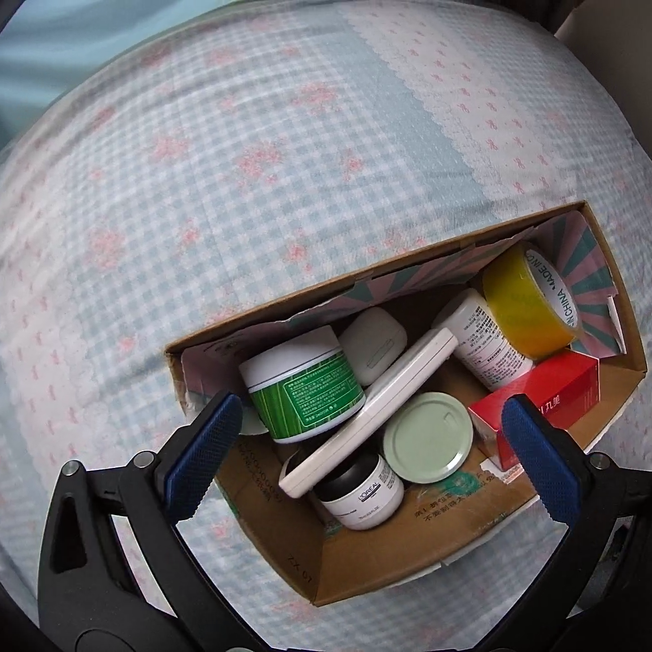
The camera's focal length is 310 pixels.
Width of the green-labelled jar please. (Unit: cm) 5.4 centimetres.
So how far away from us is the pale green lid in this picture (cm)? 18.0 centimetres.
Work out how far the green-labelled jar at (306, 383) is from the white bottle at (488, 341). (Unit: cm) 12.2 centimetres.
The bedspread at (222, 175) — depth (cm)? 17.6 centimetres.
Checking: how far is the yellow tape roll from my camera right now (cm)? 18.5 centimetres.
